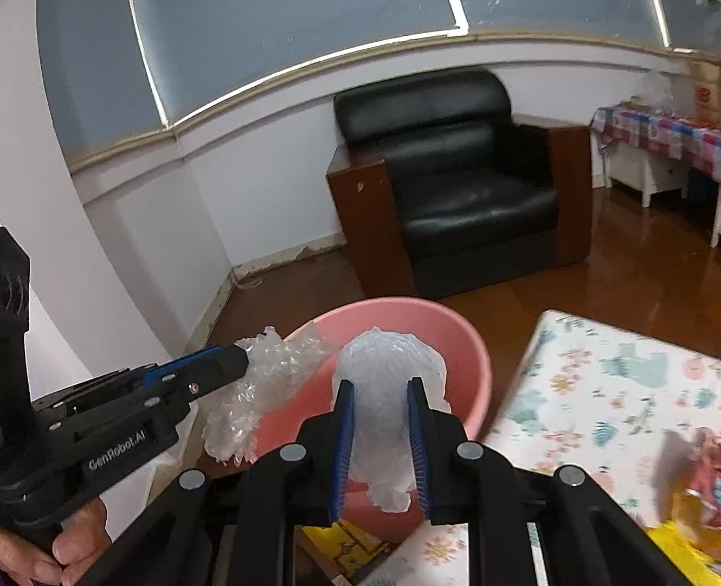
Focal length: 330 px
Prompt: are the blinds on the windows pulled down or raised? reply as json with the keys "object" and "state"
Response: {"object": "window blinds", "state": "pulled down"}

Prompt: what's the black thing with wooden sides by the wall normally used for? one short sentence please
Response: it's an armchair, used for sitting on.

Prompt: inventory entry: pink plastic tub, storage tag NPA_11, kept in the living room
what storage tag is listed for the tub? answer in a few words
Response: NPA_11

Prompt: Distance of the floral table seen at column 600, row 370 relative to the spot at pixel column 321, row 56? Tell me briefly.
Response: ~1.667m

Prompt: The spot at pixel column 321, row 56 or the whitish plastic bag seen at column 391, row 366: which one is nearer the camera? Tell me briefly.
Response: Should be the whitish plastic bag seen at column 391, row 366.

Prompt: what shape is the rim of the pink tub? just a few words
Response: round, like a circle

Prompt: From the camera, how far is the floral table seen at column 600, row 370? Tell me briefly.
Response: About 0.231m.

